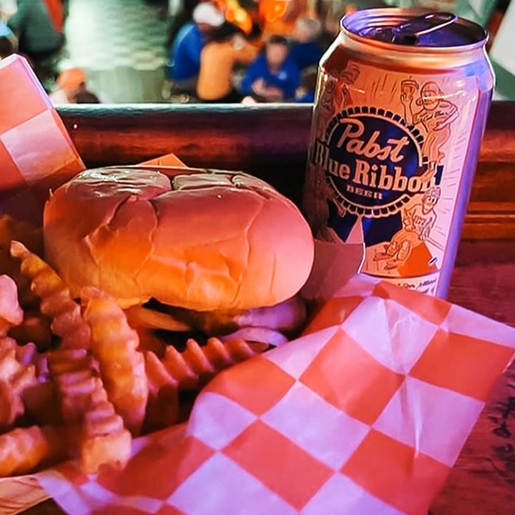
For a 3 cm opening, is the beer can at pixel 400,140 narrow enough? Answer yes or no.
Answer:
no
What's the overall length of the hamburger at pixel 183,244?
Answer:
around 9.8 cm
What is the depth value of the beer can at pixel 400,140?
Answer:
around 48.1 cm
